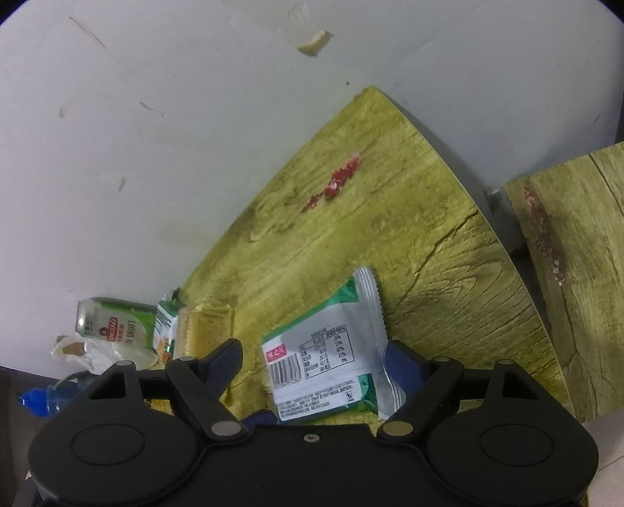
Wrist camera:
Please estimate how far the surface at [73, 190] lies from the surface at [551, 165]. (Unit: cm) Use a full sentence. The surface at [73, 190] and the surface at [551, 165] sit about 69.8 cm from each other.
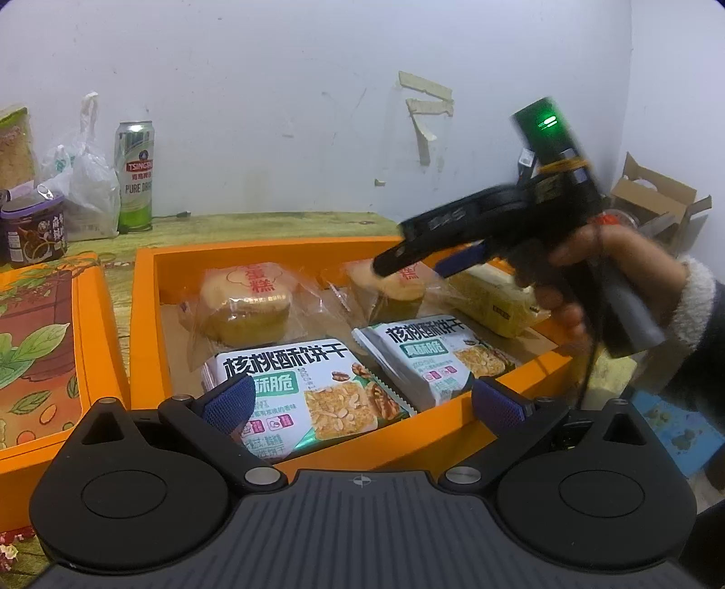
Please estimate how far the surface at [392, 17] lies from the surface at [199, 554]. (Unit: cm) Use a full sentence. The surface at [392, 17] and the surface at [199, 554] sit about 77.1 cm from each other.
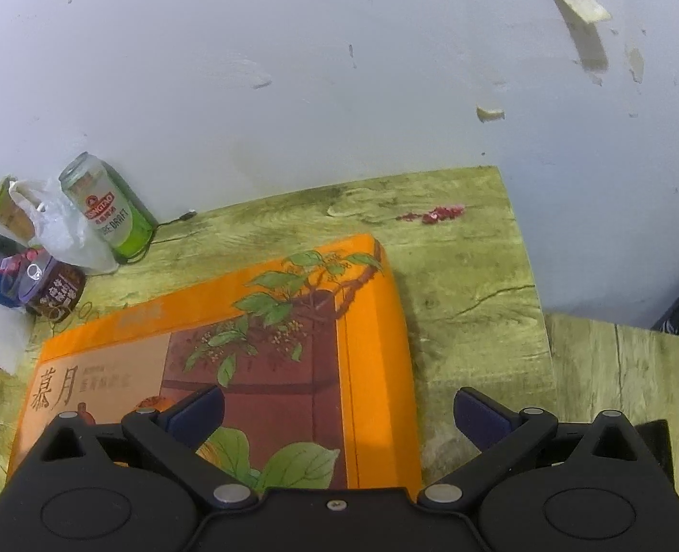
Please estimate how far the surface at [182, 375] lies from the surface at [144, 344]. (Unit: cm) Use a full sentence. The surface at [182, 375] and the surface at [144, 344] sit about 5.8 cm from each other.
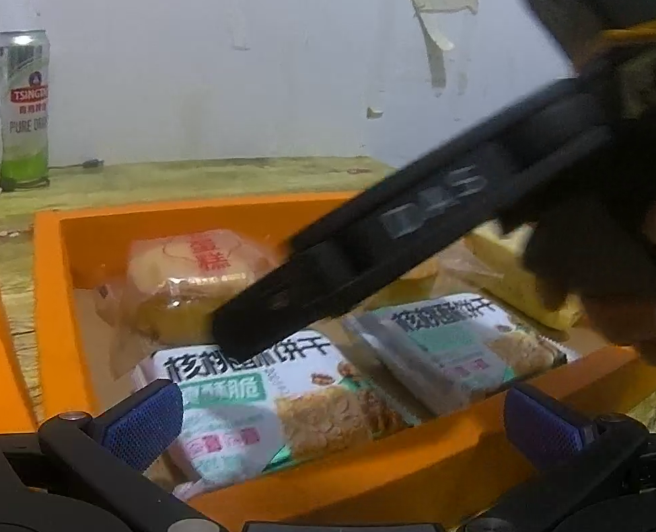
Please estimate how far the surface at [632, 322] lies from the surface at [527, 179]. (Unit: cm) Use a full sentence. The surface at [632, 322] and the surface at [527, 179] sit about 8.8 cm from each other.
